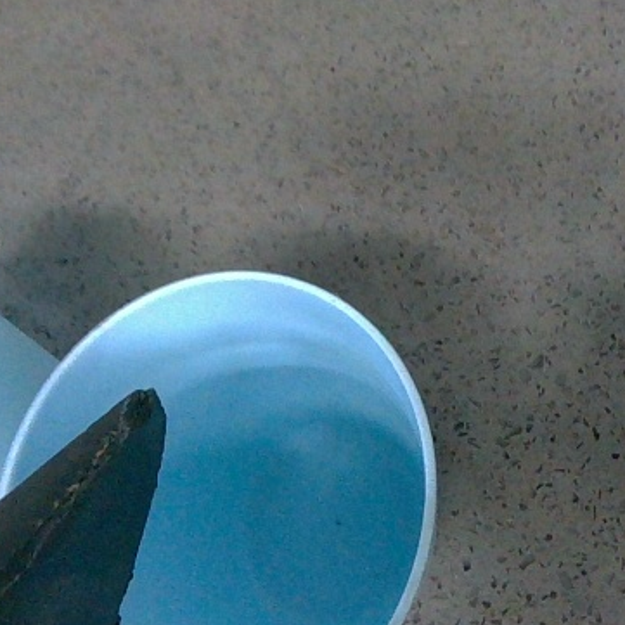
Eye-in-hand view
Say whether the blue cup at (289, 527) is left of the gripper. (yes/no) Yes
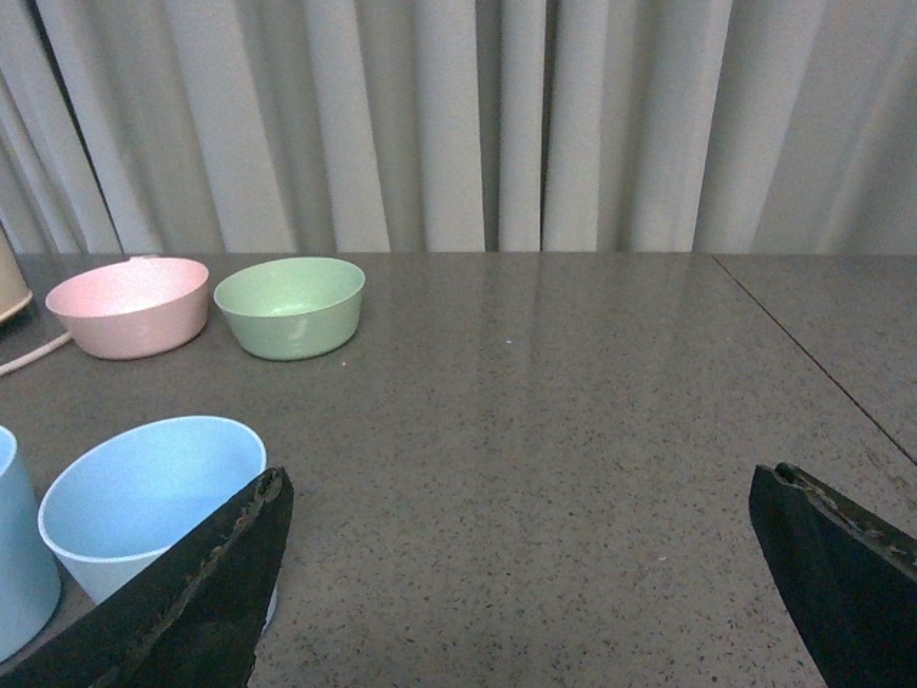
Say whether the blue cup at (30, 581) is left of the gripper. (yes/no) Yes
